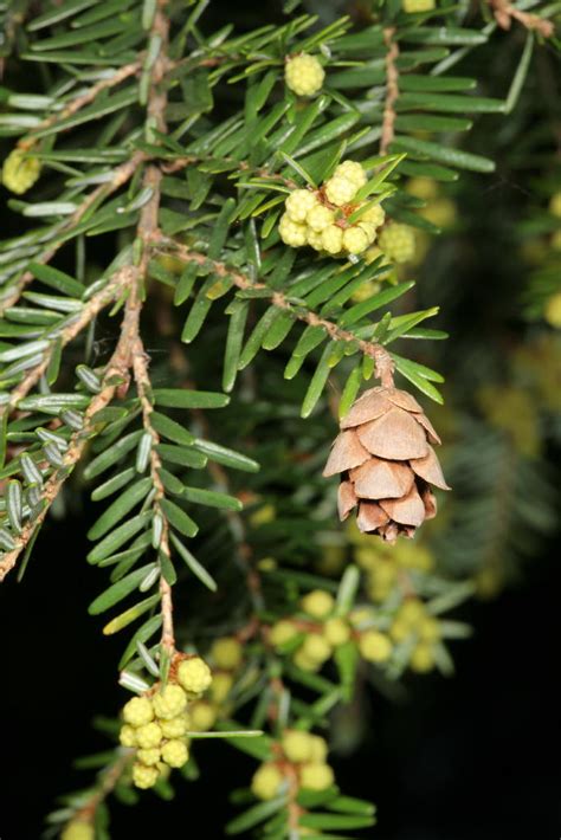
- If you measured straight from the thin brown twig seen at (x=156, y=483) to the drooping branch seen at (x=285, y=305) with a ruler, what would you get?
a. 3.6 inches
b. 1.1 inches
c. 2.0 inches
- b
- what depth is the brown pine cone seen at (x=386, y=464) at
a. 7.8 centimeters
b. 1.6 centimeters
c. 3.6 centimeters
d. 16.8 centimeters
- d
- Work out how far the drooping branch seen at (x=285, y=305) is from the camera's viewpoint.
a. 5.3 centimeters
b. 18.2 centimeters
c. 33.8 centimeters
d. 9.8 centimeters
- b
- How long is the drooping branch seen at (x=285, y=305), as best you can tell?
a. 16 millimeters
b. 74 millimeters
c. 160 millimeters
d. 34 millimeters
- d
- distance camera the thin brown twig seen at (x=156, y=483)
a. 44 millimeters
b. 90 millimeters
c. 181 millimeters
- c
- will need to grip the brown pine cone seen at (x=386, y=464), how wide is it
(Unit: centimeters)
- 1.8 centimeters
